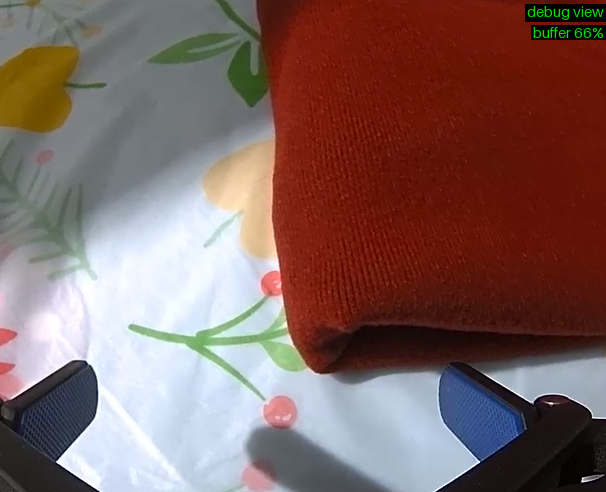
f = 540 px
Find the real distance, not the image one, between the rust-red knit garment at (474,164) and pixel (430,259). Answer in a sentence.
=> That's roughly 46 millimetres.
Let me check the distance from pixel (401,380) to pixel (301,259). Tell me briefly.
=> About 66 millimetres.
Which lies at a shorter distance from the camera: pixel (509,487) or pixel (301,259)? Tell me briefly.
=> Looks like pixel (509,487).
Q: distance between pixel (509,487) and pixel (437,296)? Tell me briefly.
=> 104 millimetres or so.
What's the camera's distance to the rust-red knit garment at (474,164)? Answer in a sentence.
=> That's 195 millimetres.
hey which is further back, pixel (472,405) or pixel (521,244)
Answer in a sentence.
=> Pixel (521,244) is deeper.
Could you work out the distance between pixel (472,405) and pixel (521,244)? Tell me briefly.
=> Close to 81 millimetres.
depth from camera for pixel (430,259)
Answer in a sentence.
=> It's about 174 millimetres away.
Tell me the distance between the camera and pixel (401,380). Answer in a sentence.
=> It's 206 millimetres away.
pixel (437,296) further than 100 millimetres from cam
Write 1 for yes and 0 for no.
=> 1
